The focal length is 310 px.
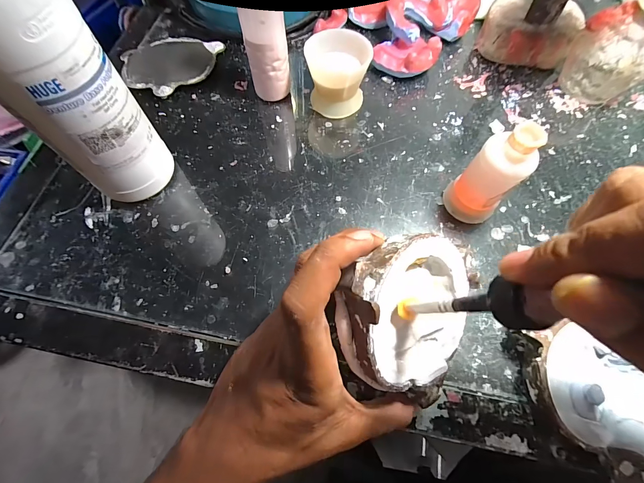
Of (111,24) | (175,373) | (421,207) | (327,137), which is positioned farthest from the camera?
(111,24)

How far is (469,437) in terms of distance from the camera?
20.5cm

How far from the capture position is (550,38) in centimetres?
32.1

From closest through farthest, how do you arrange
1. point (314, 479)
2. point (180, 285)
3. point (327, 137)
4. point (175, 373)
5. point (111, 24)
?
point (175, 373)
point (180, 285)
point (327, 137)
point (314, 479)
point (111, 24)

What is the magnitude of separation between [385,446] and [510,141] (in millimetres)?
950

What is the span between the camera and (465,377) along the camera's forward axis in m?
0.220

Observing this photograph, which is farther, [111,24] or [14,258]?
[111,24]

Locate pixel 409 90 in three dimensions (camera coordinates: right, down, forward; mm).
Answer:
(96, -164, 334)

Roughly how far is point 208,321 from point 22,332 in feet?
0.451

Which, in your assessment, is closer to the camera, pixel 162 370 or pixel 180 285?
pixel 162 370

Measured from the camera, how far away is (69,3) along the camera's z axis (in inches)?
6.41

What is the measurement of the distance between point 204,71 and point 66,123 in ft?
0.590

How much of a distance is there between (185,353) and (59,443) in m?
1.012

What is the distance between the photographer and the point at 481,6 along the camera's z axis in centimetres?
35.5

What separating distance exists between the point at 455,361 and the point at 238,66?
0.362 meters

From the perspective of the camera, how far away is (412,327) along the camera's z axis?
0.578 feet

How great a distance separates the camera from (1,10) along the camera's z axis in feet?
0.448

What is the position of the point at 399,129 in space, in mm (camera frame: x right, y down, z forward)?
(78, -113, 311)

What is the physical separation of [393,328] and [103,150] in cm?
22.5

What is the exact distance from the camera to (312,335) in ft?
0.438

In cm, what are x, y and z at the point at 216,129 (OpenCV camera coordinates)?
(-10.5, -11.2, 30.7)

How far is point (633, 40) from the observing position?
27.4 centimetres

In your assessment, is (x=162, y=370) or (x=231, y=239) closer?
(x=162, y=370)
